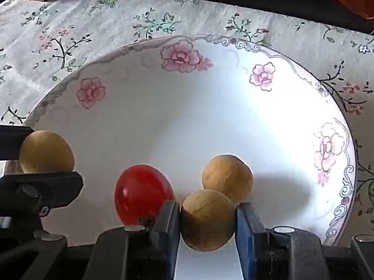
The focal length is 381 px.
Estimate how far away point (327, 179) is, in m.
0.18
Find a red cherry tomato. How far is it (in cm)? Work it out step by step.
Location: (144, 186)
Opposite edges: (118, 216), (161, 172)
Span in pixels = √((161 - 118)² + (216 - 172)²) = 62 px
True span ≈ 3.0 cm
Depth = focal length × true span / span in pixels = 381 × 3.0 / 62 = 18.4 cm
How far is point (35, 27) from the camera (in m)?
0.34
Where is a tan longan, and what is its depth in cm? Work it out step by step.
Location: (226, 177)
Opposite edges: (206, 165), (251, 188)
Span in pixels = √((251 - 206)² + (188 - 165)²) = 51 px
True span ≈ 2.5 cm
Depth = focal length × true span / span in pixels = 381 × 2.5 / 51 = 18.7 cm
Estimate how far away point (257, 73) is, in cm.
23.1
